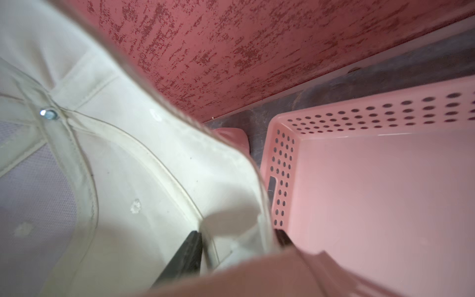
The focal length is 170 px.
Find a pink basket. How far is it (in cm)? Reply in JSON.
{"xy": [370, 162], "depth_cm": 23.0}
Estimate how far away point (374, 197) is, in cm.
21.5
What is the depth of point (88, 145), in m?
0.12
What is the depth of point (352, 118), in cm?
21.9
